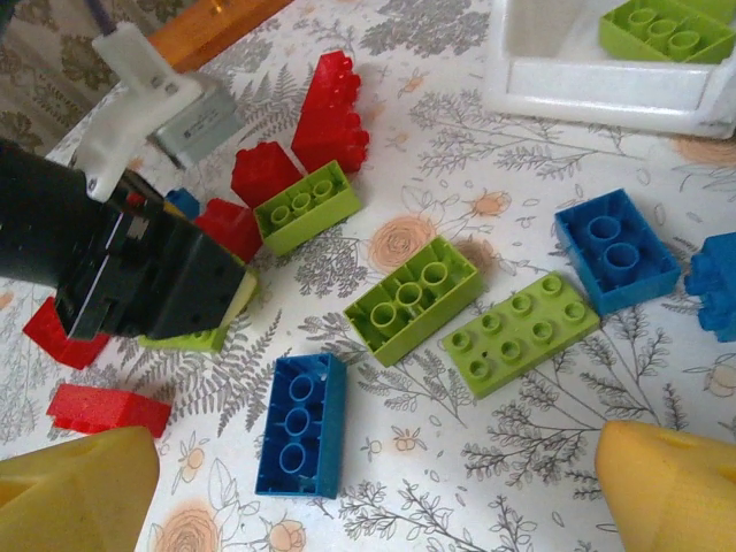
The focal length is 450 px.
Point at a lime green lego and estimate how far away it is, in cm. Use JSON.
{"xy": [541, 321], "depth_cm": 19.5}
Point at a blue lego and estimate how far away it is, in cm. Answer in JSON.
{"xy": [625, 267], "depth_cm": 19.7}
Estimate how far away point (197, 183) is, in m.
0.38
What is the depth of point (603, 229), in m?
0.20
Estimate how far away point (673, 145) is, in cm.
23.0
